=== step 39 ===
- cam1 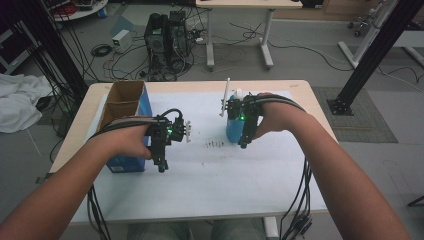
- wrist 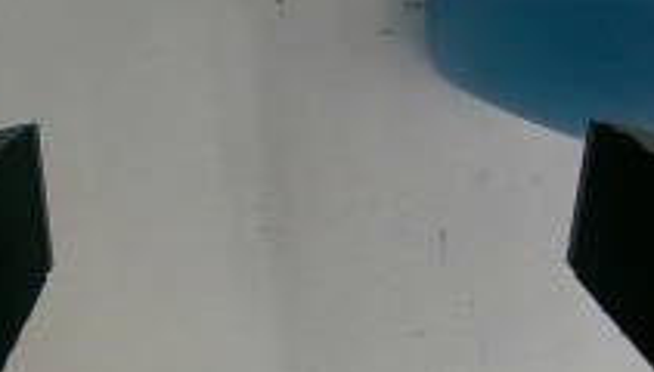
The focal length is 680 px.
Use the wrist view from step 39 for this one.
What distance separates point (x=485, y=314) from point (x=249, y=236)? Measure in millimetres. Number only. 106
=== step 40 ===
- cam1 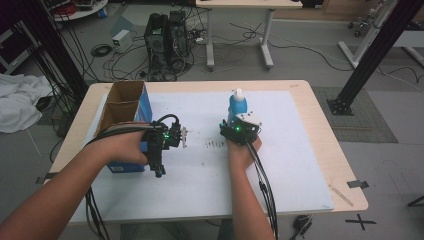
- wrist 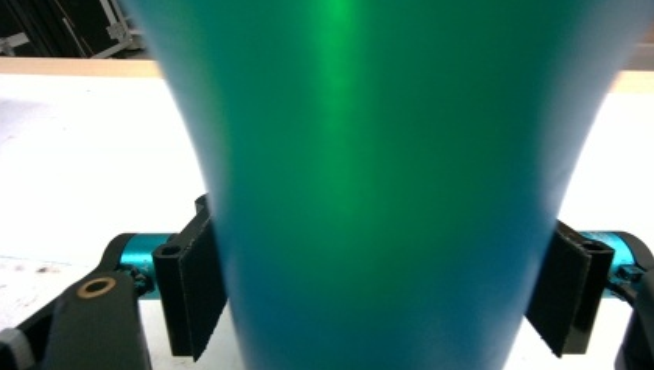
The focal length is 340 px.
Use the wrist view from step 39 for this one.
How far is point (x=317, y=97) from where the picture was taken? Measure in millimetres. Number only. 257
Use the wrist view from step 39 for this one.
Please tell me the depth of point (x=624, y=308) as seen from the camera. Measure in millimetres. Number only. 97
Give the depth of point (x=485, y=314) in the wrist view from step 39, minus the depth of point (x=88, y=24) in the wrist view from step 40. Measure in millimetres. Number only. -1715
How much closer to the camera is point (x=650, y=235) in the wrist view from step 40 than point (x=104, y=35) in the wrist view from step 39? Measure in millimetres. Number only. 71
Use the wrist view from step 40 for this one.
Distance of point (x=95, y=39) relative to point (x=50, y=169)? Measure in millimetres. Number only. 2397
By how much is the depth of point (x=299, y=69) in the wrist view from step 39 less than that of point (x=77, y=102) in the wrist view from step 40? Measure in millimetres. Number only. 49
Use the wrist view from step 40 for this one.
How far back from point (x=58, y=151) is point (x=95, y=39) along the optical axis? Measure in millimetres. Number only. 1831
